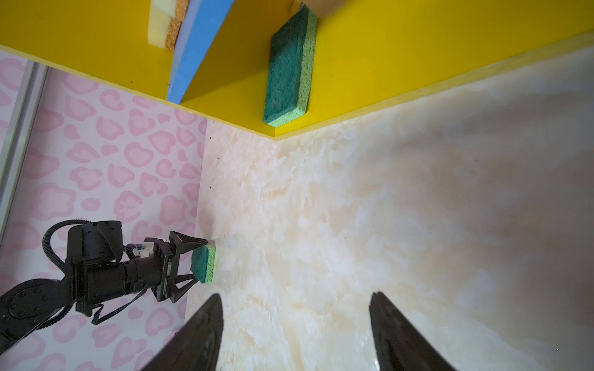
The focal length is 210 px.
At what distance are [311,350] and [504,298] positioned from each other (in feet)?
0.545

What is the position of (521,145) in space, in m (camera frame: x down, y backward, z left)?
(-0.020, -0.109, -0.119)

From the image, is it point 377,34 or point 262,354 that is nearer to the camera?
point 377,34

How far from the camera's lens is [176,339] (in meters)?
0.067

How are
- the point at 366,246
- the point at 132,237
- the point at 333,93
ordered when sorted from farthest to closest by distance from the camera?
the point at 132,237 > the point at 333,93 > the point at 366,246

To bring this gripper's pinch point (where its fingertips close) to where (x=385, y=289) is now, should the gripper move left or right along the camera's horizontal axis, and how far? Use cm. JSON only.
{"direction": "right", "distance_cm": 6.8}

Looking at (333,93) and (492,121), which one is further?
(333,93)

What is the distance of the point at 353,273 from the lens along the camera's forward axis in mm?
178

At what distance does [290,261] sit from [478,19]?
0.795 feet

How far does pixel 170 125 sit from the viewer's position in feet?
2.286

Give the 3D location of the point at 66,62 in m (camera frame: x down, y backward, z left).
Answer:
(-0.096, -0.171, 0.189)

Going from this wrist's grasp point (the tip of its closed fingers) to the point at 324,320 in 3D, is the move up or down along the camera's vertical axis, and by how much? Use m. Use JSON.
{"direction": "down", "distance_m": 0.068}

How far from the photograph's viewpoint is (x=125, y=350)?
570mm

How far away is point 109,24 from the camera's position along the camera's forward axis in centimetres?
18.7

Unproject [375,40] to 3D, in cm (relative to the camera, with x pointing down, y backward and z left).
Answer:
(-11.6, -17.6, -6.8)

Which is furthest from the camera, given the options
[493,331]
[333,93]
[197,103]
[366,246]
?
[197,103]

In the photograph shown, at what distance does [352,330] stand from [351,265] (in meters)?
0.048

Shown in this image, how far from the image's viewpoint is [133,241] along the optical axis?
606 mm

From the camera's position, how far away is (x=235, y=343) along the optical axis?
1.084 ft

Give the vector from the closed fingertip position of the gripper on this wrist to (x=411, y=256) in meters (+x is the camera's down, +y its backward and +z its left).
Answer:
(-0.005, -0.050, -0.082)

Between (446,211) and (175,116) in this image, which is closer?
(446,211)

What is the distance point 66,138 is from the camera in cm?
54.4

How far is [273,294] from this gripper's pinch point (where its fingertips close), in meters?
0.190

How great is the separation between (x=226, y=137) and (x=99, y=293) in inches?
13.90

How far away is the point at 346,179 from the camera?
0.197 meters

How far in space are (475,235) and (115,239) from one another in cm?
49.5

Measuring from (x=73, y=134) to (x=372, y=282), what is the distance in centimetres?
78.6
